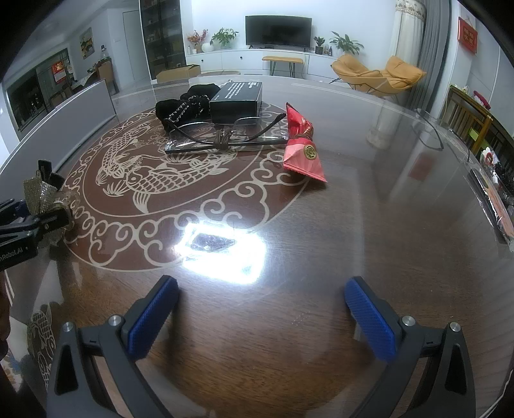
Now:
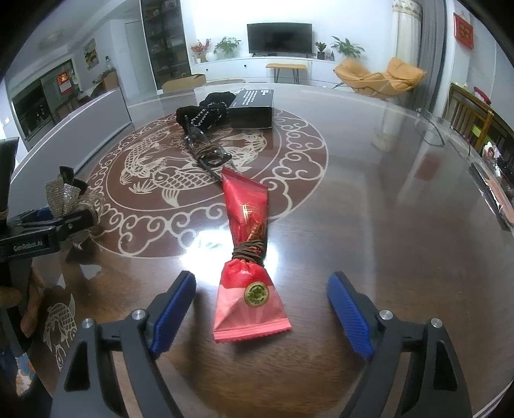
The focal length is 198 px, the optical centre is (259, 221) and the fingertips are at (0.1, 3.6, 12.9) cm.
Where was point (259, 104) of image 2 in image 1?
[243, 98]
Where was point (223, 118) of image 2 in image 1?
[204, 112]
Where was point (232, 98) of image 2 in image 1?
[216, 90]
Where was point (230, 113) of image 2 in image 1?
[212, 107]
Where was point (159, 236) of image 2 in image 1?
[126, 246]
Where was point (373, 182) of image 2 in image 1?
[365, 178]
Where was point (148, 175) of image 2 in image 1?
[122, 176]
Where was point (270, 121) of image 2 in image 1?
[255, 116]
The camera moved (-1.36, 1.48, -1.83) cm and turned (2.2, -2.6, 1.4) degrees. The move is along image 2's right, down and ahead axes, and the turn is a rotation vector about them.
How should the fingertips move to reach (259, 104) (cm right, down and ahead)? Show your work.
Same point in image 1: (243, 98)
Lens distortion: too large to triangulate
Estimated depth: about 23.2 cm
Right of the camera: about -0.1 cm
Down from the camera: about -15.6 cm
Offset = (right, down, depth) - fingertips = (-0.1, -15.6, 23.2) - (0.1, 3.6, 12.9) = (-0.2, -19.2, 10.3) cm
Between the fingers? no
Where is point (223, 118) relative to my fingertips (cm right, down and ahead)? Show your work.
Same point in image 1: (204, 112)
Lens distortion: too large to triangulate
Estimated depth: about 26.0 cm
Right of the camera: about -5.4 cm
Down from the camera: about -15.2 cm
Offset = (right, down, depth) - fingertips = (-5.4, -15.2, 26.0) - (0.1, 3.6, 12.9) = (-5.5, -18.8, 13.1) cm
Between the fingers? no
